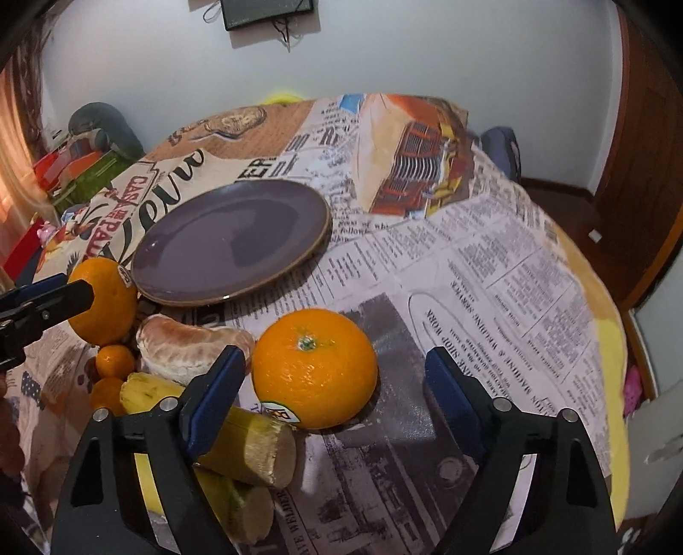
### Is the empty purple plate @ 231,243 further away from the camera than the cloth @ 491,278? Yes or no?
Yes.

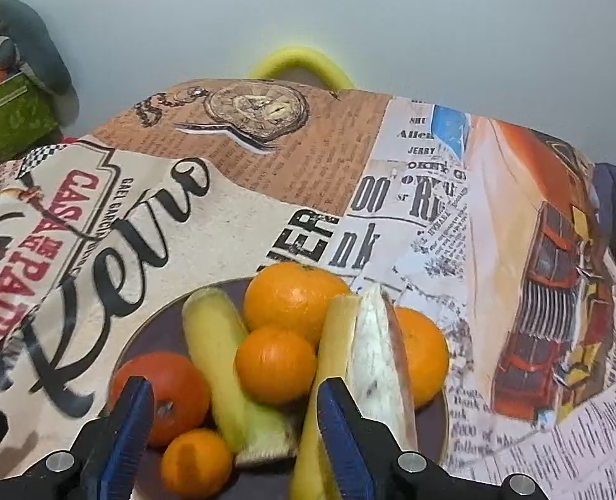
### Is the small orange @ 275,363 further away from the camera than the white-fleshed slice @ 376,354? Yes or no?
Yes.

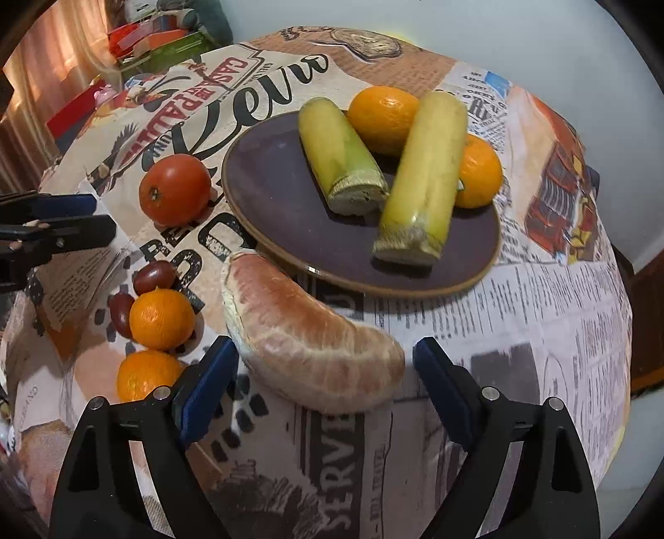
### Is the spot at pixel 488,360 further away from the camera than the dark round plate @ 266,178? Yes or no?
No.

